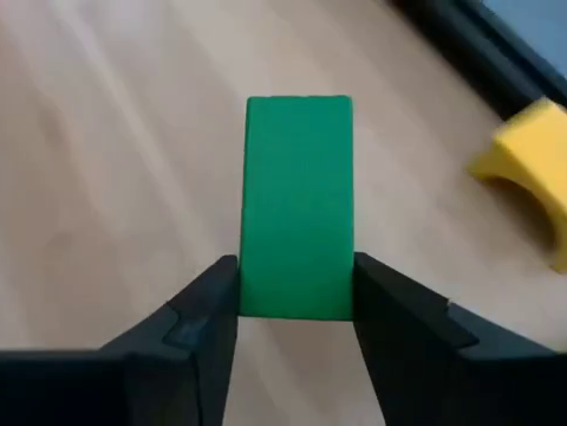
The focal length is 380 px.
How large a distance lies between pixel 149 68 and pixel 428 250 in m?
0.170

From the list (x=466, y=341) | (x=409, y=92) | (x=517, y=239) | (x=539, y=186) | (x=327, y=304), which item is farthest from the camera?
(x=409, y=92)

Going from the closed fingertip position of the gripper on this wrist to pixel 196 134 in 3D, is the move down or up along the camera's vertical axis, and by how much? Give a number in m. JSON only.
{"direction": "up", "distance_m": 0.058}

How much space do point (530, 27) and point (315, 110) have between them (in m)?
0.161

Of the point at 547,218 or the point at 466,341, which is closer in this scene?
the point at 466,341

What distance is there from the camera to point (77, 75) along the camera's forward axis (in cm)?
20.5

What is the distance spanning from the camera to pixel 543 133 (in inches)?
6.18

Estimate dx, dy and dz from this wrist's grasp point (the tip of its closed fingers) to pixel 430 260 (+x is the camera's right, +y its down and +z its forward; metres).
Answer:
(0.063, 0.003, 0.062)

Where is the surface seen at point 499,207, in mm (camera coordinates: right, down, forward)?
(96, -2, 178)

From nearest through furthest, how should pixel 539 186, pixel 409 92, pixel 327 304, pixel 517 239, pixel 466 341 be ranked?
pixel 466 341
pixel 327 304
pixel 539 186
pixel 517 239
pixel 409 92

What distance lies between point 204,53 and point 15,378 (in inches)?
7.95

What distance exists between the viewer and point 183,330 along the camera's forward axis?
0.208ft

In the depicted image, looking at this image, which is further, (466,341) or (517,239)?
(517,239)

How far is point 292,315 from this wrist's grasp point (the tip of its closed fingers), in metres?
0.016

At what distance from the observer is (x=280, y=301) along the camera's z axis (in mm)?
96

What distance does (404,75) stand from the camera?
0.198 meters

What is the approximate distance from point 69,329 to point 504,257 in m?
0.196

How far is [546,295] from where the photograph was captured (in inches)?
6.59

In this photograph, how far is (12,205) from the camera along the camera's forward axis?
18.4 cm

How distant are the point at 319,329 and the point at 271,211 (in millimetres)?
85

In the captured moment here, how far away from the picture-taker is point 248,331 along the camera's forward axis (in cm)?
16.6

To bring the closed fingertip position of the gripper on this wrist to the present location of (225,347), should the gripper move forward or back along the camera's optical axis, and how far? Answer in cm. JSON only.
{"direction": "back", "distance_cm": 2.7}

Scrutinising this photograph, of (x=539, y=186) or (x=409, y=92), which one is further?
(x=409, y=92)

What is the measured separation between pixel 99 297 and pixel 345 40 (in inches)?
7.05

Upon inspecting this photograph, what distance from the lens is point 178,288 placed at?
17.1 cm

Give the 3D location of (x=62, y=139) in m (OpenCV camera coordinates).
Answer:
(-0.118, -0.040, 0.194)

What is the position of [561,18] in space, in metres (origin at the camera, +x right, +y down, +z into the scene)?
(0.139, -0.098, 0.202)
